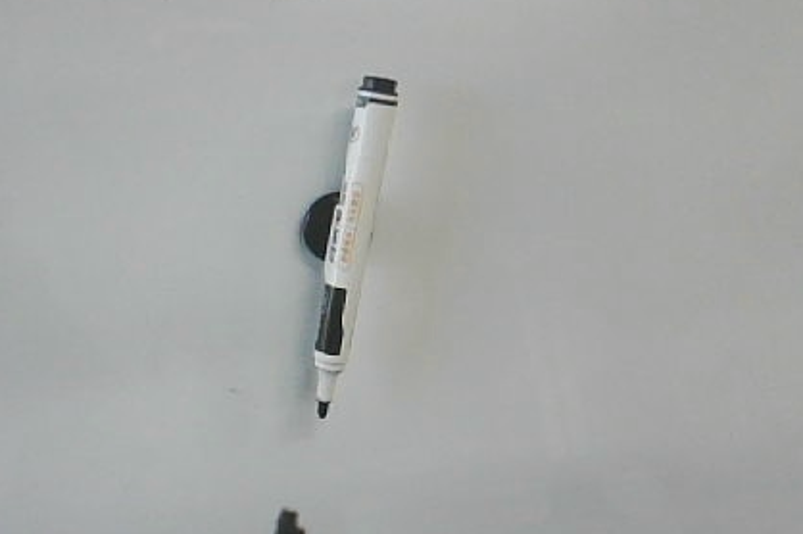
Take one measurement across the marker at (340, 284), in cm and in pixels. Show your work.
Real size: about 13.5 cm
Edges: (317, 409), (381, 77)
Size in pixels = sqrt((381 - 317)^2 + (409 - 77)^2) = 338 px
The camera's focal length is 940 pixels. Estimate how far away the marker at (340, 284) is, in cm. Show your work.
Distance from the camera = focal length * real size / size in pixels = 940 * 13.5 / 338 = 37.5 cm
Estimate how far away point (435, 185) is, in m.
0.389
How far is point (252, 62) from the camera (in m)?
0.368
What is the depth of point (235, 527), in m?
0.440
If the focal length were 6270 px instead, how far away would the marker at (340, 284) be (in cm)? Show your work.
Distance from the camera = focal length * real size / size in pixels = 6270 * 13.5 / 338 = 250.4 cm
